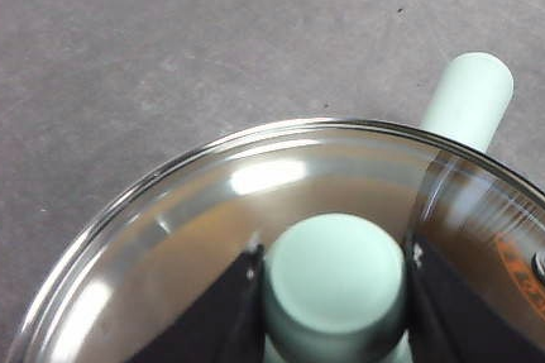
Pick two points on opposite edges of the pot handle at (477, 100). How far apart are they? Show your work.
Actual size: about 3.1 cm
Endpoints: (439, 83), (505, 113)
Size in pixels = sqrt((505 - 439)^2 + (113 - 83)^2) = 72 px
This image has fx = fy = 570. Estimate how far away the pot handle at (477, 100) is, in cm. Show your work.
Depth = focal length * actual size / size in pixels = 570 * 3.1 / 72 = 24.5 cm
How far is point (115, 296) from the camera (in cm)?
15.4
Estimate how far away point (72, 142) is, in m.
0.37
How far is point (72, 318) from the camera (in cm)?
14.7
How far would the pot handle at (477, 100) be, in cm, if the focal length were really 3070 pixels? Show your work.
Depth = focal length * actual size / size in pixels = 3070 * 3.1 / 72 = 132.2 cm
